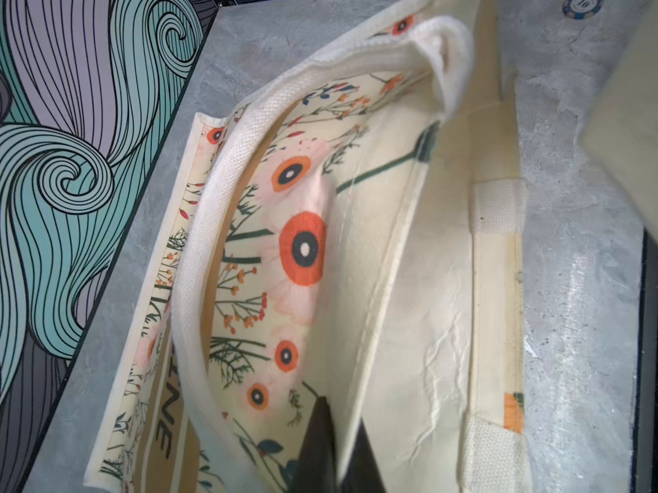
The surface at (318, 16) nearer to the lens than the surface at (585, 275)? no
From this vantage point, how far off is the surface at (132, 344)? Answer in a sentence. Looking through the camera, the surface at (132, 344) is about 40.0 centimetres away.
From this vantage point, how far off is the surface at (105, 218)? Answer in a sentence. The estimated depth of the surface at (105, 218) from the camera is 50.2 centimetres.
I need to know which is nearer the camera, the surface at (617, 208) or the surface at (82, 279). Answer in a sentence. Comparing how far the surface at (617, 208) and the surface at (82, 279) are from the camera, the nearer is the surface at (617, 208).
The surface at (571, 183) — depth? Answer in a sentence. The picture puts the surface at (571, 183) at a depth of 30.3 centimetres.
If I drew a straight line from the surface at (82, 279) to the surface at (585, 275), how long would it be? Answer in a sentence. The surface at (82, 279) and the surface at (585, 275) sit about 72.0 centimetres from each other.
